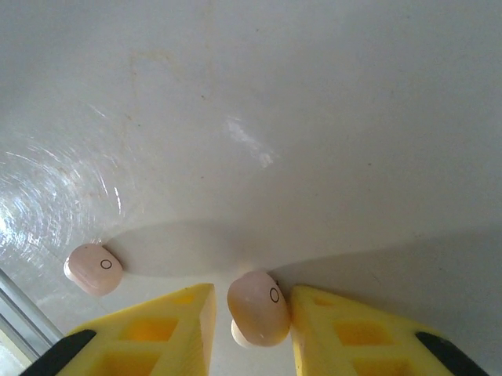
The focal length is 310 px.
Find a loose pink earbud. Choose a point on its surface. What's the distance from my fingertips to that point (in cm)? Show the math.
Where the fingertips would meet: pixel (253, 298), depth ≈ 9.4 cm
Loose pink earbud: pixel (92, 269), depth ≈ 11.3 cm
Ahead = object depth − fingertip depth = 11.3 − 9.4 = 1.9 cm
Right of the fingertips ≈ -5.9 cm
Down from the fingertips ≈ -0.4 cm
Distance = √(ahead² + right² + down²) = √(1.9² + (-5.9)² + (-0.4)²) = 6.2 cm
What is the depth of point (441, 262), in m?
0.069
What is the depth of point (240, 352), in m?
0.111
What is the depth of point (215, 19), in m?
0.070
